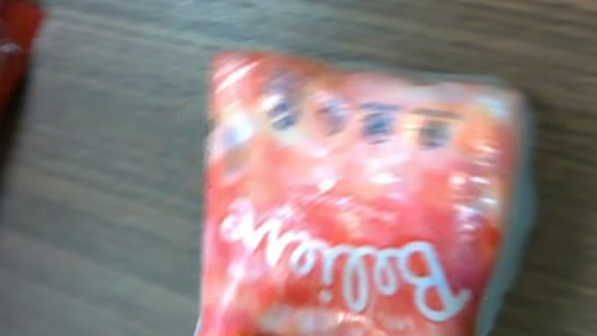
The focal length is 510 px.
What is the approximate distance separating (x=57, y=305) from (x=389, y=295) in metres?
0.11

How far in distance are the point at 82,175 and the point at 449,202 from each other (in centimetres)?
10.2

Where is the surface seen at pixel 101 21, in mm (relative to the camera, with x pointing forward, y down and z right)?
(133, -36, -48)

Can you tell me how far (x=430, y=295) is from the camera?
0.08 m

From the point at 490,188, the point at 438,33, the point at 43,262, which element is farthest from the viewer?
the point at 43,262

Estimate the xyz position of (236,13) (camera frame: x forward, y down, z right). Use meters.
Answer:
(0.116, -0.034, -0.013)

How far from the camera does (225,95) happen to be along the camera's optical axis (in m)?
0.09

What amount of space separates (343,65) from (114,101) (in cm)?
6.1

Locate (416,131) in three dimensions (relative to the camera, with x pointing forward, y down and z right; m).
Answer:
(0.080, -0.006, 0.019)

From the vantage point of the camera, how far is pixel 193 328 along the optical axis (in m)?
0.13

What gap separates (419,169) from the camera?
0.260 ft

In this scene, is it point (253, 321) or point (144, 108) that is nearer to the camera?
point (253, 321)

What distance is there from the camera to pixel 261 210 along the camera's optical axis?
0.09 meters

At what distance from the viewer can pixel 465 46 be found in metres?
0.10

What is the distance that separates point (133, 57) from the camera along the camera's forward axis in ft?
0.43

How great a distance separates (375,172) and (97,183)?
87 mm

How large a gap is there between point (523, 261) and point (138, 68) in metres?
0.10

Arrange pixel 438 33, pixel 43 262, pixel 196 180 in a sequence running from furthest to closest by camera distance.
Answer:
pixel 43 262 > pixel 196 180 > pixel 438 33

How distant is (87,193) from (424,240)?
0.10 meters

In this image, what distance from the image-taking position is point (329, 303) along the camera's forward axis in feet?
0.28

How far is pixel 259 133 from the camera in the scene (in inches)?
3.59

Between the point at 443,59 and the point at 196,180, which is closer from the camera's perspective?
the point at 443,59

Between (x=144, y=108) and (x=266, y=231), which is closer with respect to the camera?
(x=266, y=231)
